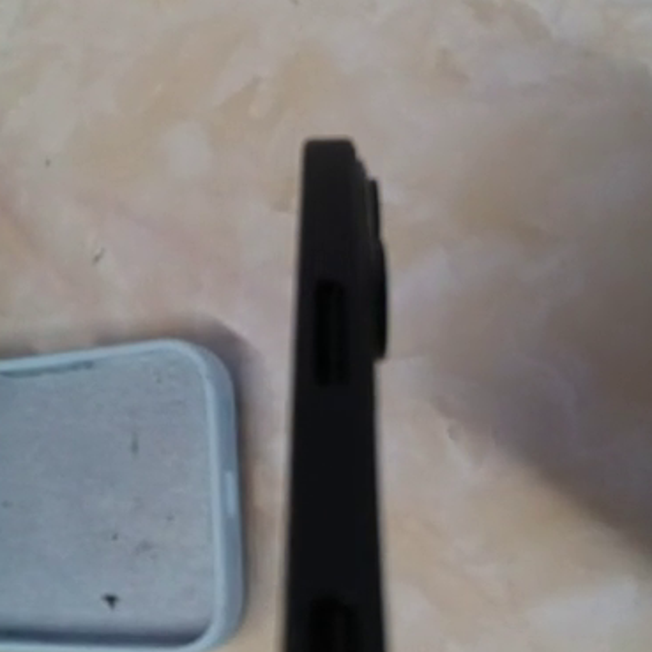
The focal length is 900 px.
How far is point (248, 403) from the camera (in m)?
0.218
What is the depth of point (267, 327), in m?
0.221
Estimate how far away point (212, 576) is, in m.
0.210
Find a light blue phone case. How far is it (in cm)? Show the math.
Pixel: (34, 502)
Opposite edges: (9, 361), (16, 649)
Apparent size = sqrt((16 - 9)^2 + (649 - 361)^2) = 288 px
Actual size: about 7.7 cm
Depth = focal length * actual size / apparent size = 900 * 7.7 / 288 = 24.1 cm
